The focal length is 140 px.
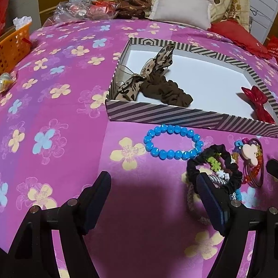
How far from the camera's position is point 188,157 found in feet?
0.528

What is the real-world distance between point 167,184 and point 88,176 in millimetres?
87

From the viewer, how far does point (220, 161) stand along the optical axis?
160 mm

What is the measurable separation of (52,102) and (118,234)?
21.9 centimetres

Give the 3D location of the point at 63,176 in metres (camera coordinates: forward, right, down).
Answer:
(0.146, -0.089, 0.043)

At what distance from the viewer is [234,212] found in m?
0.058

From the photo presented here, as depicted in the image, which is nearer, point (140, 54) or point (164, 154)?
point (164, 154)

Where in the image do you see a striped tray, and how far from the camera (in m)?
(192, 121), 0.175 m

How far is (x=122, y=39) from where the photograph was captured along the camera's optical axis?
336mm

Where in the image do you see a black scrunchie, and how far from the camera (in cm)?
(215, 169), 15.2 cm

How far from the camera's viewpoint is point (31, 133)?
0.173m

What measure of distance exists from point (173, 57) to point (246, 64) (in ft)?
0.725

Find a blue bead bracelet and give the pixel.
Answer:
(174, 144)

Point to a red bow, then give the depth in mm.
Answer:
(257, 103), 208 mm

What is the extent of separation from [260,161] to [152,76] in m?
0.220

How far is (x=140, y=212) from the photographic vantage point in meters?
0.131

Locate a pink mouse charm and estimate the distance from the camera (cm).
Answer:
(251, 159), 15.2 cm

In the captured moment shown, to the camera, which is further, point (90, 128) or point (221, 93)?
point (221, 93)

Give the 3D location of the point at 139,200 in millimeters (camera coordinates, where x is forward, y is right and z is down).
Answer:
(138, -1, 63)

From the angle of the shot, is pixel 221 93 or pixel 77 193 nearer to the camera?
pixel 77 193

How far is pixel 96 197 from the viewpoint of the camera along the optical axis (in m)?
0.084

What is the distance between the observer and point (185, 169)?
15.7 cm
